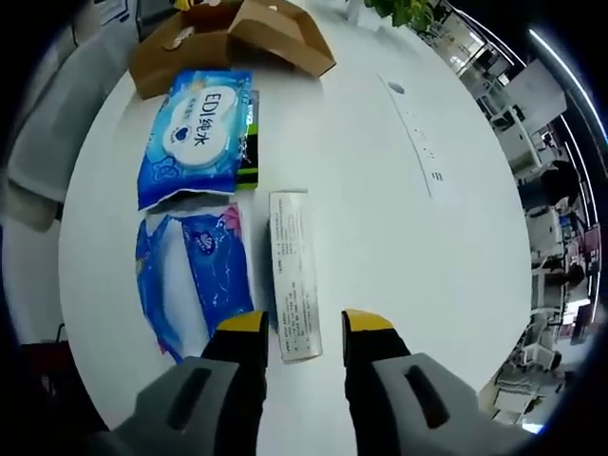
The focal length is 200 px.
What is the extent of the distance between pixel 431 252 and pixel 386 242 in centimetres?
7.9

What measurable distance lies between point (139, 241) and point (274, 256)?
12.3 centimetres

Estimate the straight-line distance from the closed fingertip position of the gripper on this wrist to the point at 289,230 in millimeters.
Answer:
56

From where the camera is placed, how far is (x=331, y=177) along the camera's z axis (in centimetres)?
21.9

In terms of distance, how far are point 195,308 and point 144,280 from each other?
0.043 metres

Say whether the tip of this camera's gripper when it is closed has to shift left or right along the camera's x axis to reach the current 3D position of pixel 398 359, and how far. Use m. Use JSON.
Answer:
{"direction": "right", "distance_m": 0.026}

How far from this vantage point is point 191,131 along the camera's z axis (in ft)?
0.520

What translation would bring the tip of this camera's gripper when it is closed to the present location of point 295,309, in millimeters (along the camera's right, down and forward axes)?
(-17, -2, -9)

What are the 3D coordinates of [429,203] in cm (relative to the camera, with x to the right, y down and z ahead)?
(17.9, -3.0, 24.6)

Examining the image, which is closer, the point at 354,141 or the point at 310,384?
the point at 310,384

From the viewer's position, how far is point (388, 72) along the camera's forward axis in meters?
0.329

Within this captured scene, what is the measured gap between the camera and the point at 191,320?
0.339ft

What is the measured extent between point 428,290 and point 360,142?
8.47 inches

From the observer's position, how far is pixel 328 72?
0.276m

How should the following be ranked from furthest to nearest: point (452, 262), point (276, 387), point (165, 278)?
point (452, 262), point (276, 387), point (165, 278)

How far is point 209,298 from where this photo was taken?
113 millimetres

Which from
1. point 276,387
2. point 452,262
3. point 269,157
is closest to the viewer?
point 276,387

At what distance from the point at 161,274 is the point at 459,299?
360 millimetres

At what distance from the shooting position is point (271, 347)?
0.162m

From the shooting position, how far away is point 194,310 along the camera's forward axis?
0.106m

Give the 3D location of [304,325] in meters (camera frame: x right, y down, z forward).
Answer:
(0.000, 0.065, 0.118)

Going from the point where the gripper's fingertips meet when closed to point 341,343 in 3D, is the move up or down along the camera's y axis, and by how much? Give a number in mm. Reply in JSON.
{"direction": "down", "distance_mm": 66}

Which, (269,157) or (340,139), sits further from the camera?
(340,139)

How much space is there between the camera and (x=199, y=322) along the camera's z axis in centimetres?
10.5

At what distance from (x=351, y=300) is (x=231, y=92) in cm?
26.0

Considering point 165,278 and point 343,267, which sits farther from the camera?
point 343,267

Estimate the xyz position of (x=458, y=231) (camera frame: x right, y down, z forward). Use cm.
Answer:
(24.4, 1.1, 24.9)
